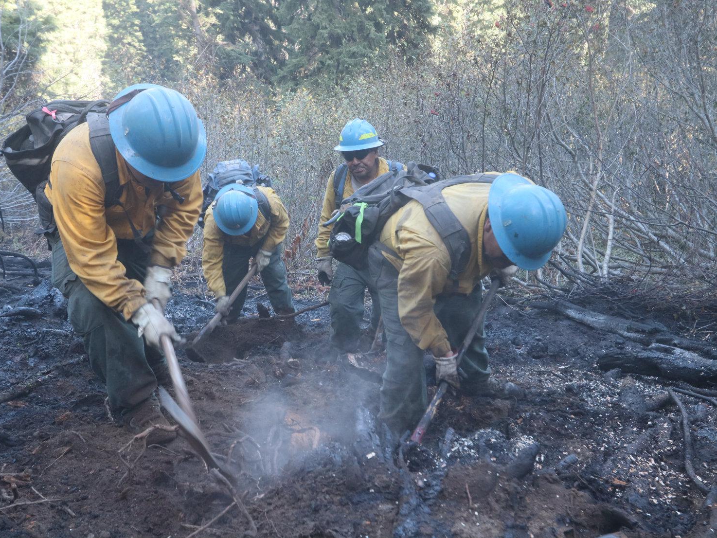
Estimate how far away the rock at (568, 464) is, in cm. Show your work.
Edge pixels: (555, 469), (577, 455)
Real size ≈ 14.8 cm
Apparent size = sqrt((577 - 555)^2 + (469 - 455)^2) = 26 px
Focal length ≈ 530 px
Distance from the camera = focal length * real size / apparent size = 530 * 14.8 / 26 = 301.7 cm
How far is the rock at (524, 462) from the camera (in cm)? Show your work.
Edge pixels: (538, 443), (510, 477)
Real size ≈ 24.4 cm
Apparent size = sqrt((538 - 510)^2 + (477 - 443)^2) = 44 px
Distance from the camera = focal length * real size / apparent size = 530 * 24.4 / 44 = 293.9 cm
